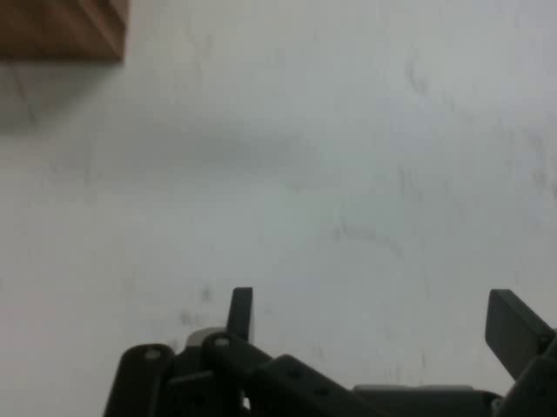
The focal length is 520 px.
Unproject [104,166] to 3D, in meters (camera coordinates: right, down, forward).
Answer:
(-0.128, -0.031, 0.389)

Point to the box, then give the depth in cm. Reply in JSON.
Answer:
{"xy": [61, 29], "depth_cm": 36.2}

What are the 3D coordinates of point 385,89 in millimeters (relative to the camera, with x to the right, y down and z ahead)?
(81, -90, 402)

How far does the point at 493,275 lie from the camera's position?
379 mm

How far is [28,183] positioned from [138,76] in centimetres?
11.3

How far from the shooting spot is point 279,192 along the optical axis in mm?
387

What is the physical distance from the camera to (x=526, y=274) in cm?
38.0

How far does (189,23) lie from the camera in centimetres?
40.8

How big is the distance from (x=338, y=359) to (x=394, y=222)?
0.10m

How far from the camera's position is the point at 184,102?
1.306ft

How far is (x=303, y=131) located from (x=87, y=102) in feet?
0.54

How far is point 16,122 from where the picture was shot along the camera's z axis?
1.291 ft

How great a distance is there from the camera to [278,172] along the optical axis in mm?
390

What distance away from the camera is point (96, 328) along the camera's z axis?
0.37 metres

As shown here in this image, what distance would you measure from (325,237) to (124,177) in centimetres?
15.4
